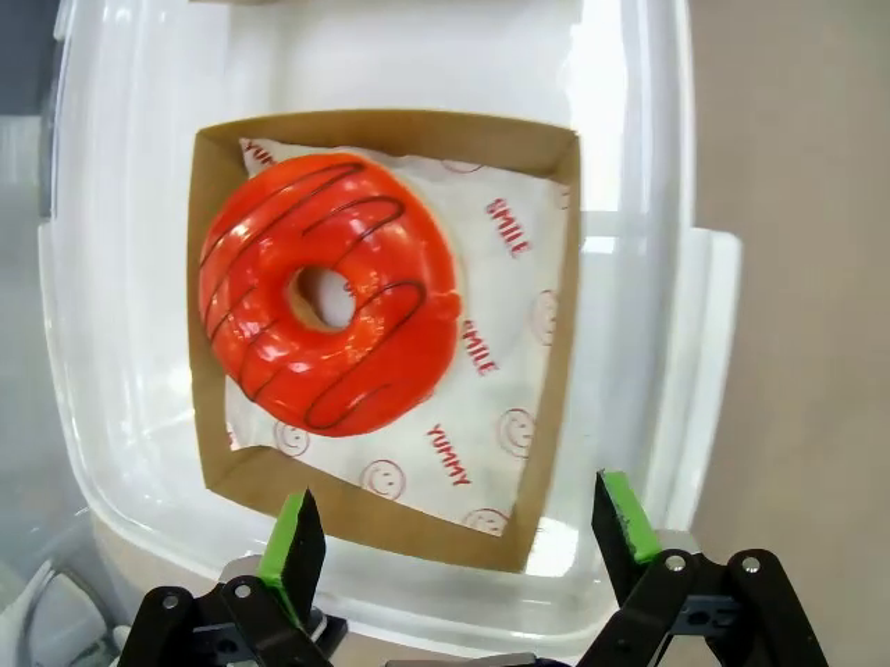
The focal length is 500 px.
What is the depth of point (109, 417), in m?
0.236
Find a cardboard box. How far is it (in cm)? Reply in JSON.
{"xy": [257, 475], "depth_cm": 19.5}
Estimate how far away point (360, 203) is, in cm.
14.0
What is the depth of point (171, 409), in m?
0.221
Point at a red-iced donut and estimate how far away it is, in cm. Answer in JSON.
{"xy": [331, 211], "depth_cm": 14.0}
